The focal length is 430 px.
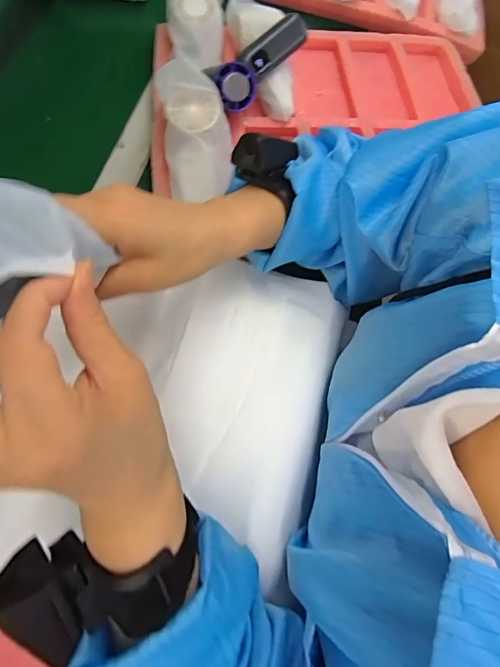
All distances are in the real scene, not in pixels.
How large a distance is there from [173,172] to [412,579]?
1.197 ft

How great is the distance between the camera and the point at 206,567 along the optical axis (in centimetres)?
27.1

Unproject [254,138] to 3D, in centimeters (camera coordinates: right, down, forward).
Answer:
(0.3, -15.6, 31.4)

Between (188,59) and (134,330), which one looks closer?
(134,330)

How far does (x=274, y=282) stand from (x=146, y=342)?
133mm

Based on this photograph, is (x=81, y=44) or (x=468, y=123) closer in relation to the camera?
(x=468, y=123)

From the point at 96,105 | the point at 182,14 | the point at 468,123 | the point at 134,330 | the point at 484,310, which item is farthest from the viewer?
the point at 96,105

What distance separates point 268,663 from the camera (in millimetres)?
291

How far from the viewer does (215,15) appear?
0.44 metres

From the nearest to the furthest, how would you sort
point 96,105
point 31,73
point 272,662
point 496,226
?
point 496,226, point 272,662, point 31,73, point 96,105

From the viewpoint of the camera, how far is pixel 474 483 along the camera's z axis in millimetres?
241

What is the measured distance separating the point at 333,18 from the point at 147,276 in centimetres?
55.5

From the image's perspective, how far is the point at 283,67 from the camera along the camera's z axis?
45.3cm

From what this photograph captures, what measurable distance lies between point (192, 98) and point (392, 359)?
0.32 m

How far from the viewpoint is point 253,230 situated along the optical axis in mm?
320

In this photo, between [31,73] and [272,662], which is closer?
[272,662]

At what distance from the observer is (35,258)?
0.599 ft

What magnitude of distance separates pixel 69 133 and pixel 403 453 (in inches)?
22.87

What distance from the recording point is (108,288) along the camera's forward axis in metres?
0.27

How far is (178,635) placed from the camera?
25.5cm

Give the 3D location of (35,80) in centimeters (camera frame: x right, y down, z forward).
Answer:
(-29.9, -35.1, 52.0)

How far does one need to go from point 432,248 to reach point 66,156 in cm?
53.0

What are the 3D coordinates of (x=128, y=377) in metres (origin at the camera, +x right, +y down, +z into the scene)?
(-0.057, 0.016, 0.215)
